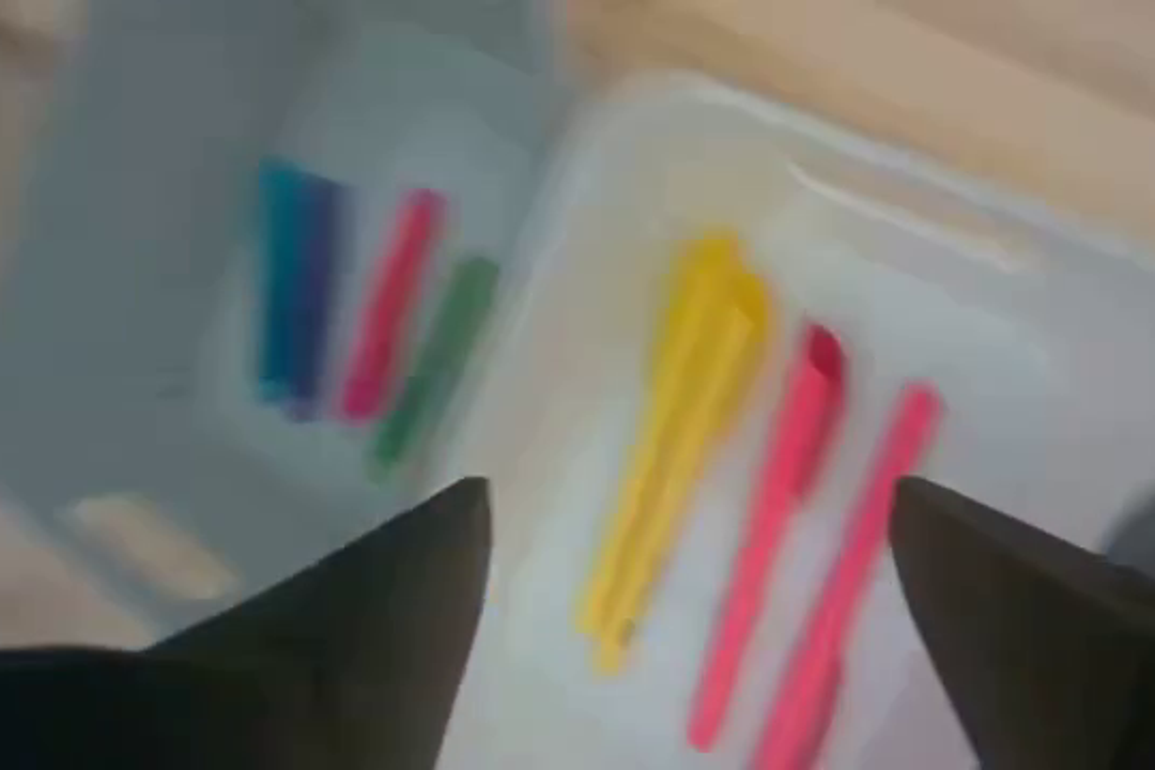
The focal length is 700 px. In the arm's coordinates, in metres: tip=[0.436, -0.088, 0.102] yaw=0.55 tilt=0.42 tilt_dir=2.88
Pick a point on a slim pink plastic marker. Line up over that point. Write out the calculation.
Slim pink plastic marker: at (809, 413)
Going straight down, the gripper lands at: (771, 431)
Offset right in the image ≈ 0.012 m
Offset up in the image ≈ 0.006 m
Image right, in the arm's axes = (cos(yaw), sin(yaw)) = (cos(0.55), sin(0.55)) = (0.853, 0.523)
Image up, in the arm's axes = (-sin(yaw), cos(yaw)) = (-0.523, 0.853)
Move = offset right × image right + offset up × image up = 0.012 × (0.853, 0.523) + 0.006 × (-0.523, 0.853) = (0.007, 0.011) m
Target = tip + move = (0.436, -0.088) + (0.007, 0.011) = (0.443, -0.077) m
Length of the move = √(0.007² + 0.011²) = 0.013 m
Already lined up (within 0.02 m)? 0.013 < 0.02, so yes
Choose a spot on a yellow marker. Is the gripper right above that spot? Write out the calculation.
Yellow marker: at (728, 353)
Going straight down, the gripper lands at: (771, 431)
Offset right in the image ≈ -0.013 m
Offset up in the image ≈ 0.024 m
Image right, in the arm's axes = (cos(yaw), sin(yaw)) = (cos(0.55), sin(0.55)) = (0.853, 0.523)
Image up, in the arm's axes = (-sin(yaw), cos(yaw)) = (-0.523, 0.853)
Move = offset right × image right + offset up × image up = -0.013 × (0.853, 0.523) + 0.024 × (-0.523, 0.853) = (-0.024, 0.014) m
Target = tip + move = (0.436, -0.088) + (-0.024, 0.014) = (0.412, -0.074) m
Length of the move = √((-0.024)² + 0.014²) = 0.028 m
Lined up (within 0.02 m)? 0.028 ≥ 0.02, so no
